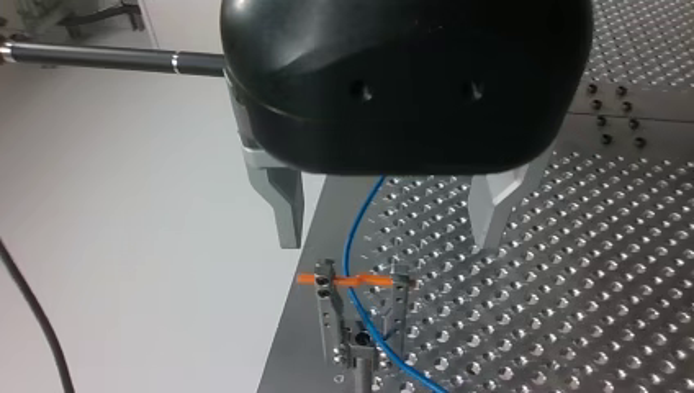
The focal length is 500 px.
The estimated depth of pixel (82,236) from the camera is 1345 mm.
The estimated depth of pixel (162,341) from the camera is 1120 mm.
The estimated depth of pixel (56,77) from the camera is 1921 mm.
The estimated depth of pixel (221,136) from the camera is 1649 mm.
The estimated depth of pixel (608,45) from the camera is 606 mm.
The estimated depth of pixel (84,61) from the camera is 687 mm.
